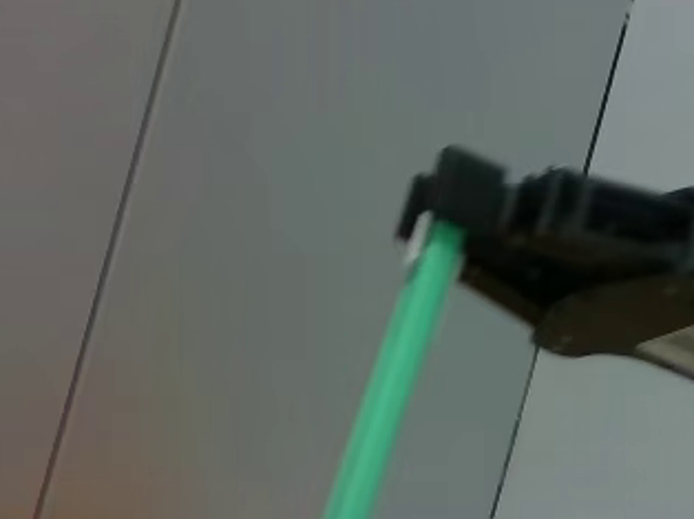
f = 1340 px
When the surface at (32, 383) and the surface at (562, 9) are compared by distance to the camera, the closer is the surface at (32, 383).
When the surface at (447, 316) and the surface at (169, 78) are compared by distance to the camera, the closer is the surface at (169, 78).
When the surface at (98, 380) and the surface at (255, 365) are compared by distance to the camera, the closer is the surface at (98, 380).
